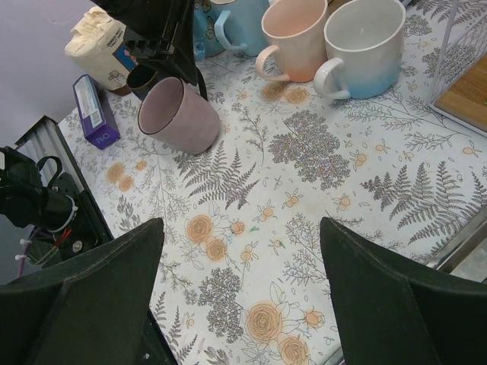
**Question:** To grab the white mug @ column 364, row 32 from the side while staying clear of the handle @ column 264, row 55, approach from its left or right side, camera's view?
**Answer:** Right

**Question:** Suppose a robot must pull the white mug @ column 364, row 32, not push it, so it ends up further off-centre in the image. Which side of the white mug @ column 364, row 32 should the gripper hold, left or right?
**Answer:** Right

**Question:** In top-left-origin pixel coordinates, would checking whether the y of the light blue mug @ column 237, row 24 is below the y of the pink mug @ column 176, row 117 numerically return true?
**Answer:** Yes

**Question:** In image terms, which way, left or right, should the gripper shift to go from the pink mug @ column 176, row 117 over to the handle @ column 264, row 55?
**Answer:** Right

